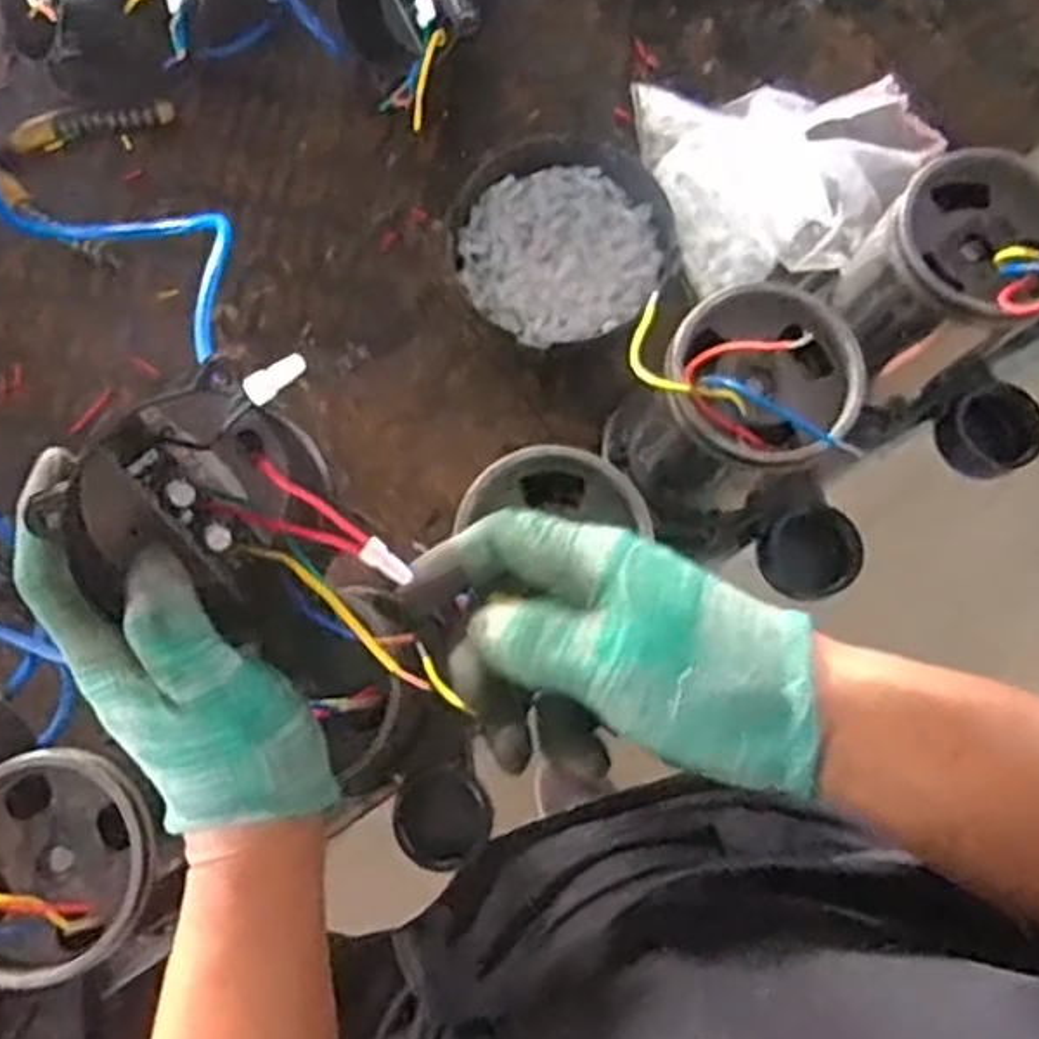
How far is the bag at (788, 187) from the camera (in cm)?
62.3
